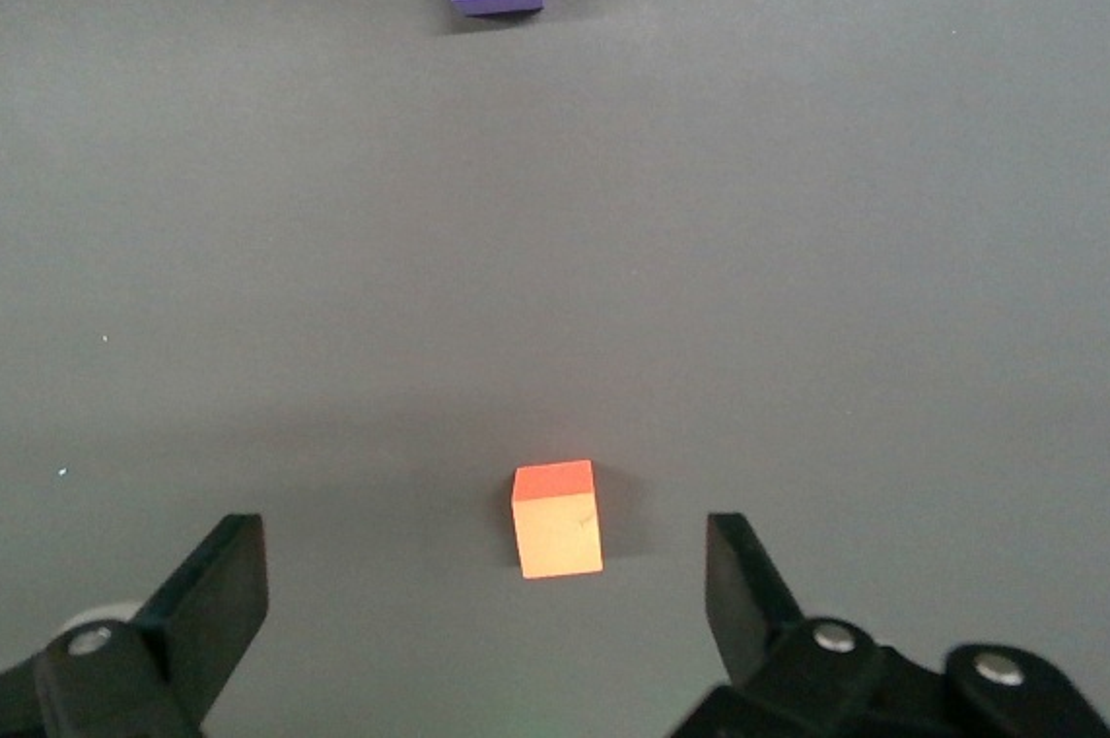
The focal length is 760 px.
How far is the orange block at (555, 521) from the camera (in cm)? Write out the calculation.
True span ≈ 8.0 cm
Edge pixels: (549, 465), (561, 574)
Apparent span = sqrt((561 - 549)^2 + (574 - 465)^2) = 110 px
Depth = focal length * true span / apparent span = 760 * 8.0 / 110 = 55.3 cm
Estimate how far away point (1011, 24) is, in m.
0.536
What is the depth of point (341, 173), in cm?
58.0
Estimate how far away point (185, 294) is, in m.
0.603
